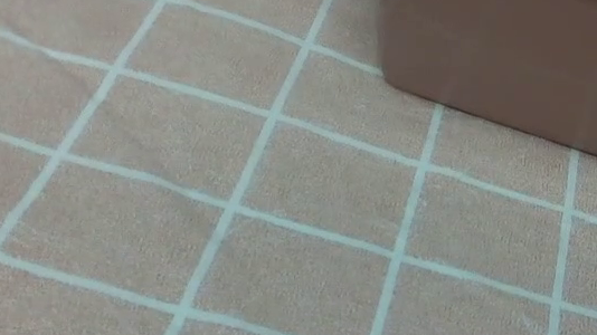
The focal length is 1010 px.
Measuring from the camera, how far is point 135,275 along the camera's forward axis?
26.6cm

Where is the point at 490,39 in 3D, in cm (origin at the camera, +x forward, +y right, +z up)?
(29.9, 5.7, 3.8)

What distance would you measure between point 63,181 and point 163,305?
0.160ft

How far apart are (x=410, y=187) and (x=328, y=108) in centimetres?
3.9

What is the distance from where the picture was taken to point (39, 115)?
0.30 metres

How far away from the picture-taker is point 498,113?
32.7 centimetres

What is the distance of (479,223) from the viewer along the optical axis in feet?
0.98

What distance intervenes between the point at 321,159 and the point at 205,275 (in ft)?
0.19

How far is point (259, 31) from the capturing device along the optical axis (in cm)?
34.6

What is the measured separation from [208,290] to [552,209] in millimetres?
112

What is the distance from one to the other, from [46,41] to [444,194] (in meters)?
0.13

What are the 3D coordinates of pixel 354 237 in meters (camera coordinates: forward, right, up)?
(0.287, 0.016, -0.020)

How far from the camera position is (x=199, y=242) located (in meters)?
0.28

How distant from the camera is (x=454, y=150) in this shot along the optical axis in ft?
1.05

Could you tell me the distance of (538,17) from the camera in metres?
0.28

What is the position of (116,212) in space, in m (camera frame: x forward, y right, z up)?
(0.280, -0.047, -0.012)

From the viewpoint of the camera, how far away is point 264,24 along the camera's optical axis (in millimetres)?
349

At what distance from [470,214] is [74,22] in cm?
13.6
